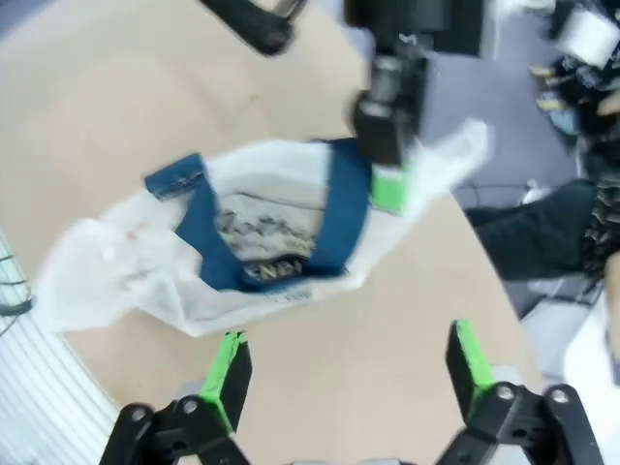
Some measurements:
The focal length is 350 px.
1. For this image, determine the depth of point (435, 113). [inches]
64.9 in from the camera.
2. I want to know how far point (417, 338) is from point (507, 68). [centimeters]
Straight line: 218.4 cm.
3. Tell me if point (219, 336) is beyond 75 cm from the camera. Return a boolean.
False
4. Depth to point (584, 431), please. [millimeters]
Roughly 60 mm from the viewpoint.
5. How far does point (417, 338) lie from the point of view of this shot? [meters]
That's 0.530 m.
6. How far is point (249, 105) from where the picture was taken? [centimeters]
It's 46.2 cm away.
